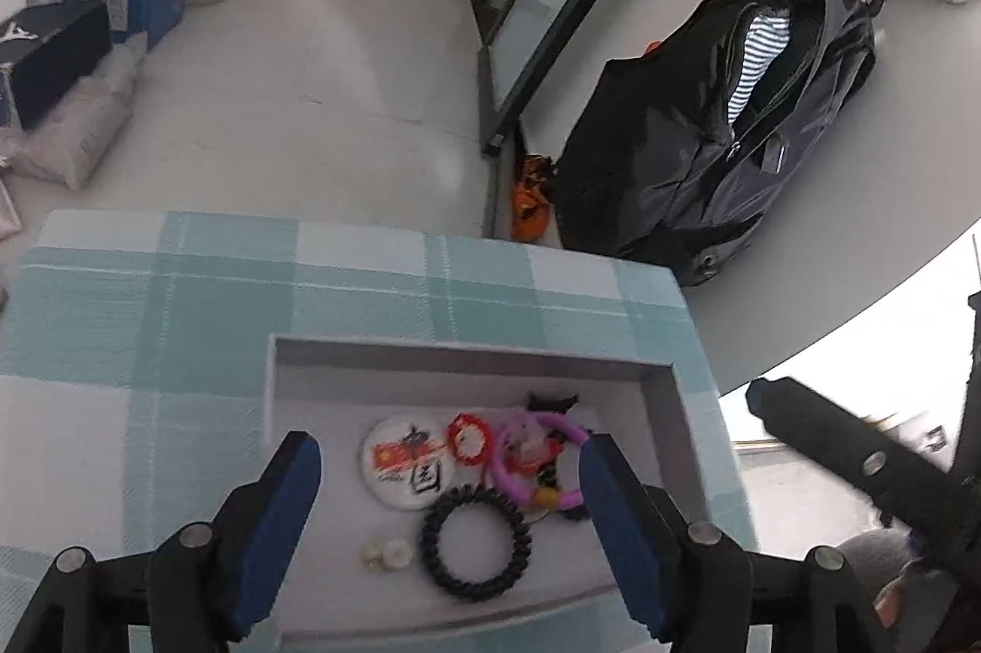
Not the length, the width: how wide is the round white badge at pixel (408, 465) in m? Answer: 0.041
